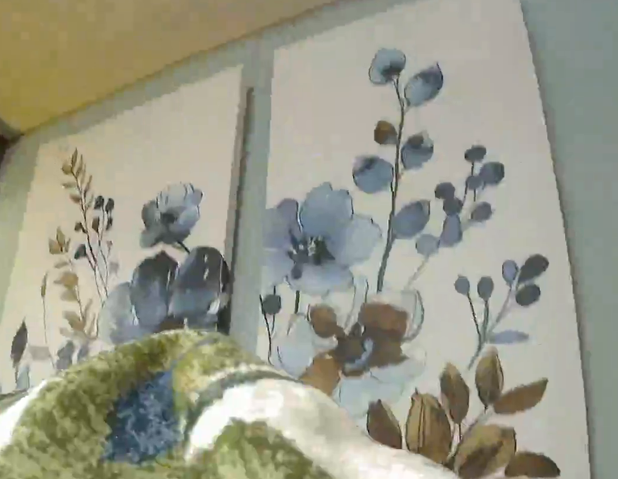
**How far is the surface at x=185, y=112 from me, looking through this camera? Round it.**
169 cm

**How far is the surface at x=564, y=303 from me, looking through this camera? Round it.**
100 cm

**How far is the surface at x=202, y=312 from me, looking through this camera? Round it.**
131 cm

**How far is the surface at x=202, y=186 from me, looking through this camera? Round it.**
151 cm

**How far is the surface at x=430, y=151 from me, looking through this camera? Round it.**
126 cm

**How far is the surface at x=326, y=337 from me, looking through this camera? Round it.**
115 cm

